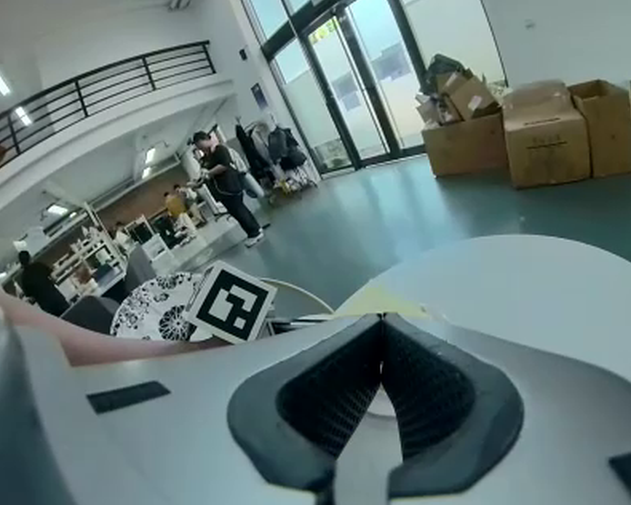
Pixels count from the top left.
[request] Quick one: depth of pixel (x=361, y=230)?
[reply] 2.10 meters
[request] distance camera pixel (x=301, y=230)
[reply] 2.85 meters
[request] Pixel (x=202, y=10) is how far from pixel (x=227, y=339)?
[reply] 6.07 meters
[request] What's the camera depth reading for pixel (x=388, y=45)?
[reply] 2.18 meters
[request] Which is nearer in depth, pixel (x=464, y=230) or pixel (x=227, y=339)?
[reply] Pixel (x=227, y=339)
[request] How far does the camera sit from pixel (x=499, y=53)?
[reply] 1.37 meters
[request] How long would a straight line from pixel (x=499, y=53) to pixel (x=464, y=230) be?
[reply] 1.96 meters
